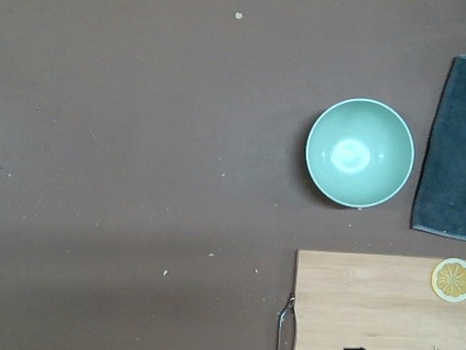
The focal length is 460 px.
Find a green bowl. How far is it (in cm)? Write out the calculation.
Pixel: (359, 146)
Endpoints: (306, 153), (413, 153)
Apparent size = 413 − 306 = 107 px
Actual size ≈ 13.2 cm
Distance from the camera = focal length × actual size ÷ apparent size = 460 × 13.2 ÷ 107 = 56.7 cm
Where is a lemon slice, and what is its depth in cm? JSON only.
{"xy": [453, 277], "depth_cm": 60.0}
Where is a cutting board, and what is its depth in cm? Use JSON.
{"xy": [374, 303], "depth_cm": 60.2}
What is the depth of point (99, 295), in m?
0.610
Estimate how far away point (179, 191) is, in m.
0.609
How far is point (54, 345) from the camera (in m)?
0.611
